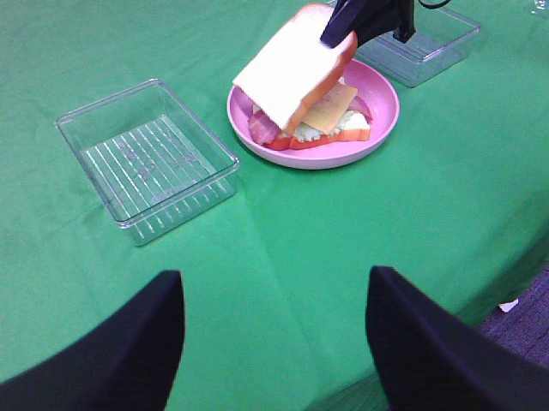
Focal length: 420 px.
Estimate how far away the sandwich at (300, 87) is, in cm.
46.7
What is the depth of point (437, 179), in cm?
47.7
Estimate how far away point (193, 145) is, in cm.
52.0
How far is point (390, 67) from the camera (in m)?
0.60
